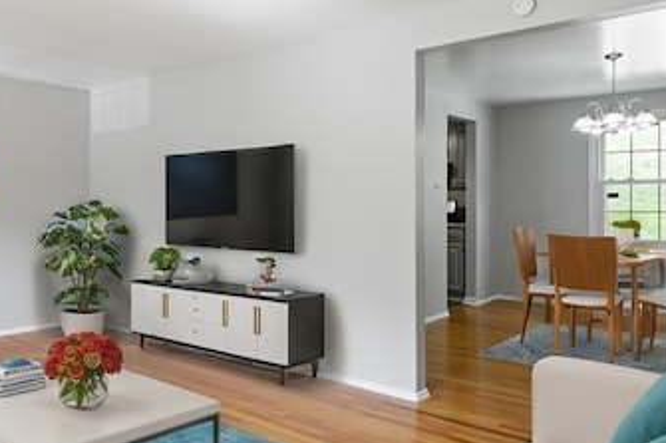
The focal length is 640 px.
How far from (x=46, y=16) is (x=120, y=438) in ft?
9.16

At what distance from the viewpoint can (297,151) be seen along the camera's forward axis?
461 centimetres

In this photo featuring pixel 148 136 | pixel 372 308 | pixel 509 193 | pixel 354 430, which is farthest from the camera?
pixel 509 193

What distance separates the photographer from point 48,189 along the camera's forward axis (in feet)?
19.0

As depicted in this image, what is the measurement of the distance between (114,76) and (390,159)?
9.61 ft

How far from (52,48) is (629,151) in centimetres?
633

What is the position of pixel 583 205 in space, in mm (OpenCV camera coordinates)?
(2837, -219, 7937)

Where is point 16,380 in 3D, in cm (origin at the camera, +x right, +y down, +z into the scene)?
(-134, 68, 261)

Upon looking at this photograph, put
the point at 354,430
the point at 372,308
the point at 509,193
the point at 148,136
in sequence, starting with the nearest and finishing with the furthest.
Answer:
the point at 354,430 < the point at 372,308 < the point at 148,136 < the point at 509,193

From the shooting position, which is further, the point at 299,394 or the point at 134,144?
the point at 134,144

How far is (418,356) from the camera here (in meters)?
4.17

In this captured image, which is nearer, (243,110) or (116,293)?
(243,110)

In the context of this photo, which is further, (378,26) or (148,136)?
(148,136)

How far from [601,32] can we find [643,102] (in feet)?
10.0

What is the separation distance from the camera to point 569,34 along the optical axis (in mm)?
4810

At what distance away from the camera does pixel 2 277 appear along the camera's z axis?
545 centimetres

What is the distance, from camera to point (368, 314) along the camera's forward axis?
433 cm

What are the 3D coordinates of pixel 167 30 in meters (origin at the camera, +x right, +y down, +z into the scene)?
(-1.13, -1.31, 4.16)

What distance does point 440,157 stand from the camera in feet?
22.7

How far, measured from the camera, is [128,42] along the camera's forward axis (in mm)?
4439

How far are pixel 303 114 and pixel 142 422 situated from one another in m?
2.75

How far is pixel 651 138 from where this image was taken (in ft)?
25.0

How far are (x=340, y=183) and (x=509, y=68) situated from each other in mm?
2520
